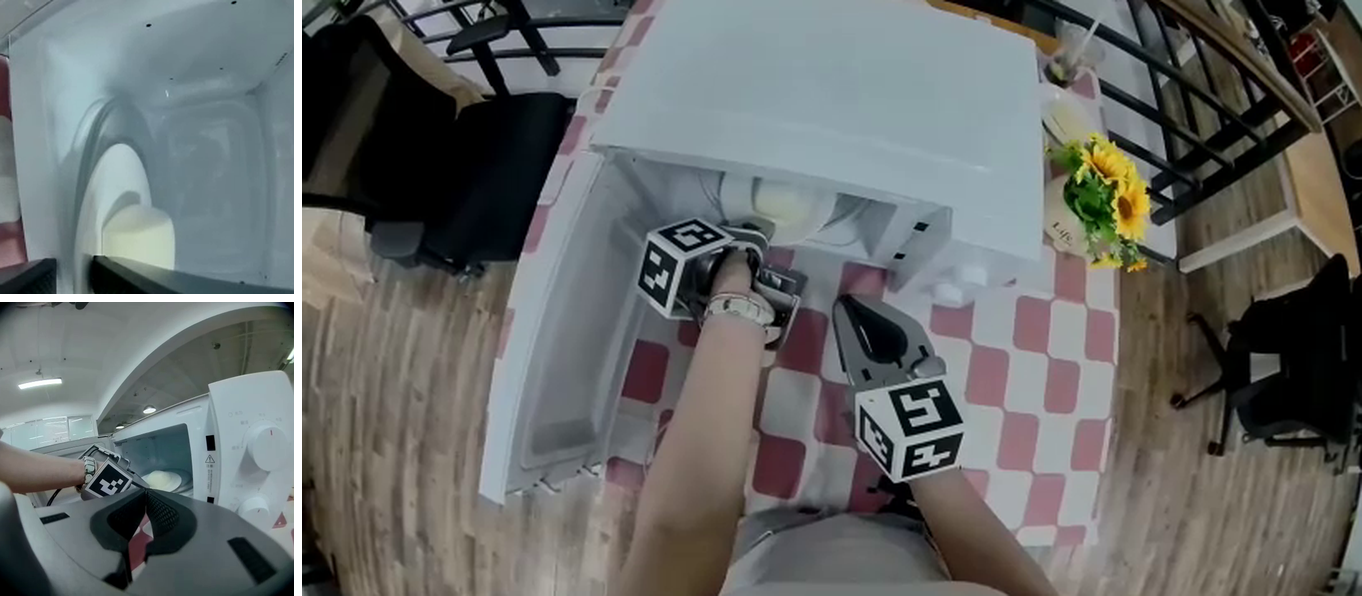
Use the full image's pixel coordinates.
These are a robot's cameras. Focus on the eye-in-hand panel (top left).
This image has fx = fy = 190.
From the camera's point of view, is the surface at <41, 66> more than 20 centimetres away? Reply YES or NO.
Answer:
NO
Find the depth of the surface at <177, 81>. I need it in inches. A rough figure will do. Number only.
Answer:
10
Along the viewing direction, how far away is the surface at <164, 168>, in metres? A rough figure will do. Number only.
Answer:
0.33
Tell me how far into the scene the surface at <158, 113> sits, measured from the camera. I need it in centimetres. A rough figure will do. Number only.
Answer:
32
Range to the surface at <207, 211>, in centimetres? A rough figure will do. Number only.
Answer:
31
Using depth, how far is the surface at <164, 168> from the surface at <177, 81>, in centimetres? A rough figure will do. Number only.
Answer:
14
